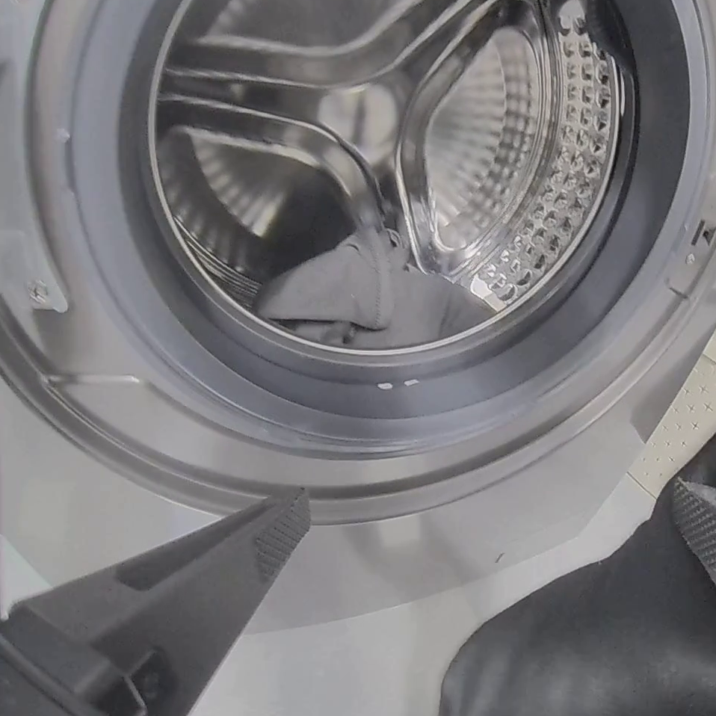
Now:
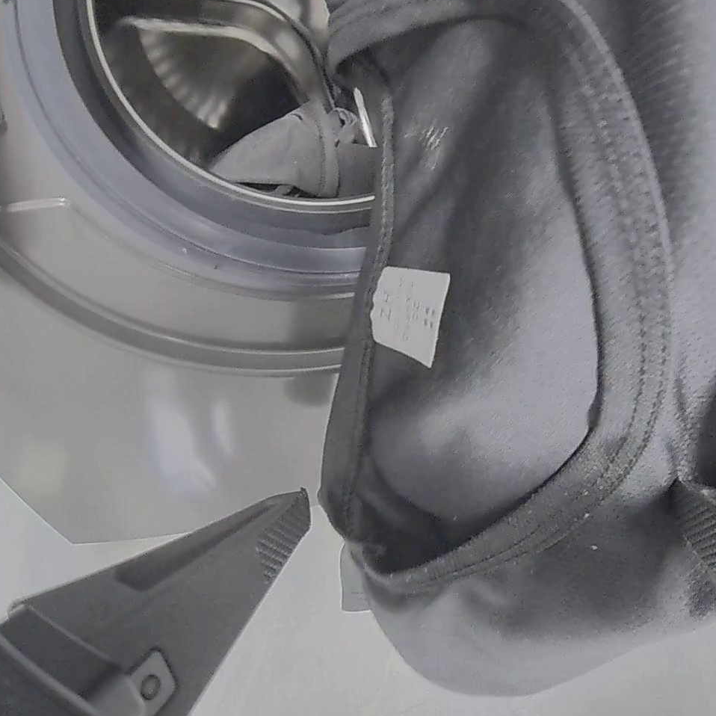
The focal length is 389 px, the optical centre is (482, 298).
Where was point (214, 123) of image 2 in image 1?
[261, 229]
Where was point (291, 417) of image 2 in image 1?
[342, 549]
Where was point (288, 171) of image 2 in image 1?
[346, 307]
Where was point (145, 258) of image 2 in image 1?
[217, 428]
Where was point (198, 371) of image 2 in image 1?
hidden
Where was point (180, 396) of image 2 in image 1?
hidden
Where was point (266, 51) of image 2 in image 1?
[318, 166]
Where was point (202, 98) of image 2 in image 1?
[250, 201]
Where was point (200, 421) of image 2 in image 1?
hidden
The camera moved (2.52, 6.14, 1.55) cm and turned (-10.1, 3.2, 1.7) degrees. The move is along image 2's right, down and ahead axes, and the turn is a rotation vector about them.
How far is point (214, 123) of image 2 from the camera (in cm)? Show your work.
Same point in image 1: (261, 229)
Lens distortion: too large to triangulate
Estimated depth ≈ 37.7 cm
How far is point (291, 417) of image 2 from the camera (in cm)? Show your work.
Same point in image 1: (342, 549)
Lens distortion: too large to triangulate
Estimated depth ≈ 27.0 cm
